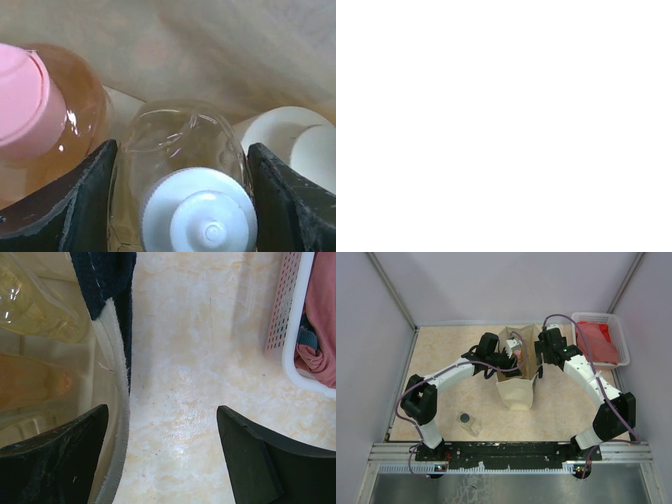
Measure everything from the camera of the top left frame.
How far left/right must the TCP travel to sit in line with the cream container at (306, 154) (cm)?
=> right by 5.5 cm
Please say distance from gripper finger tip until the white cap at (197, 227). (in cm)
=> 5.5 cm
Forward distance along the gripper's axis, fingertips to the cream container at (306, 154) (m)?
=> 0.010 m
